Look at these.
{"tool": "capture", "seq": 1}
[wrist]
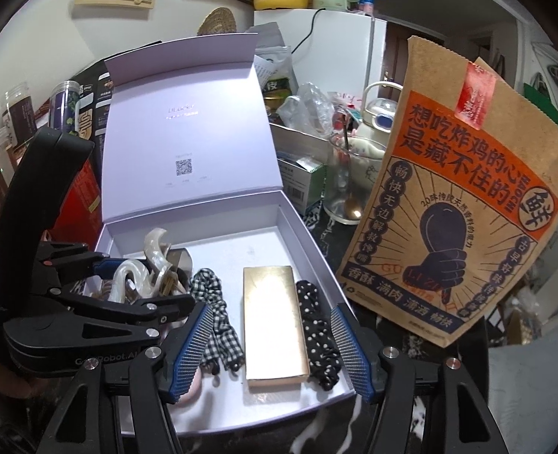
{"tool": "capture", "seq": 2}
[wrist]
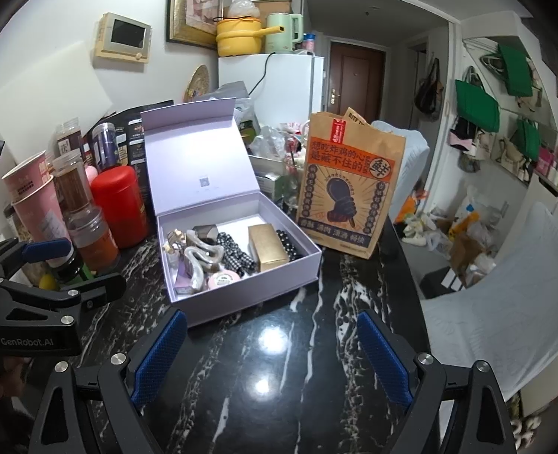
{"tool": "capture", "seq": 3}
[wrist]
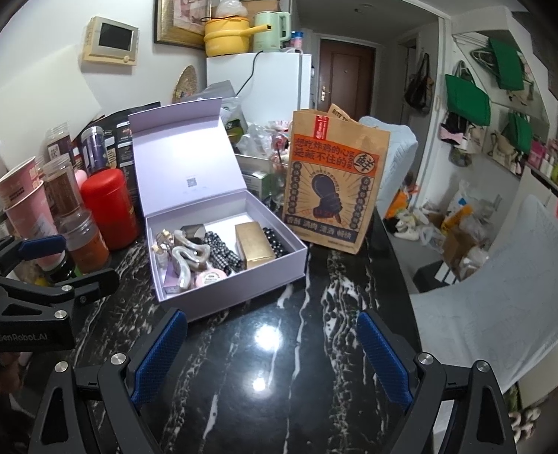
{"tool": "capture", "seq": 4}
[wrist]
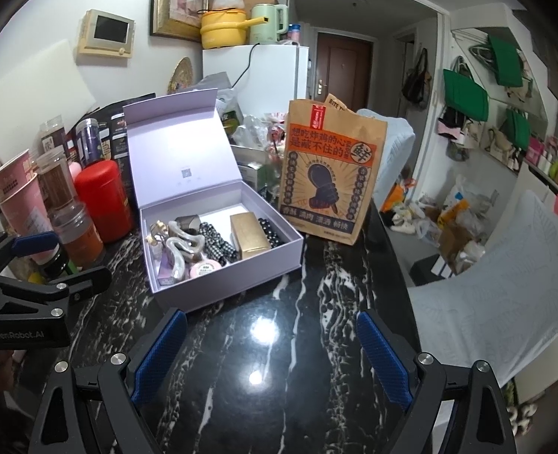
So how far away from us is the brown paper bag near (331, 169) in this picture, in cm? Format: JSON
{"estimate_cm": 35.4}

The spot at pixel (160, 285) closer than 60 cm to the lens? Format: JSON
{"estimate": true}

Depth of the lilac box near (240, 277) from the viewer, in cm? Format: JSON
{"estimate_cm": 30.1}

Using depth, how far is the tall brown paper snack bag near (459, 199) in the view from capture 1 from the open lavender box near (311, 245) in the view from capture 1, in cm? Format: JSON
{"estimate_cm": 13.5}

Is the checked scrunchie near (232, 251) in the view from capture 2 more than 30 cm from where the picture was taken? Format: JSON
{"estimate": true}

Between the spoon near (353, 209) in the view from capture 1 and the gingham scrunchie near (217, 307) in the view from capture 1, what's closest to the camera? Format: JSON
{"estimate": "gingham scrunchie"}

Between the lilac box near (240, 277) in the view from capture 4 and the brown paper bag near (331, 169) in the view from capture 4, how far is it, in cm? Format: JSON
{"estimate_cm": 21.7}

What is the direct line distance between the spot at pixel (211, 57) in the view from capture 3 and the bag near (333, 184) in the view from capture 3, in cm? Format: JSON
{"estimate_cm": 100.5}

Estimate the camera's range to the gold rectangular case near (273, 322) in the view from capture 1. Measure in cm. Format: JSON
{"estimate_cm": 16.2}

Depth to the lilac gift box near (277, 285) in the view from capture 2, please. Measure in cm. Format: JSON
{"estimate_cm": 31.9}

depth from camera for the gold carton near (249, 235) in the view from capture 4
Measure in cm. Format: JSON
{"estimate_cm": 35.8}

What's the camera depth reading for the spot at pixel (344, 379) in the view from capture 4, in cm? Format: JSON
{"estimate_cm": 21.8}

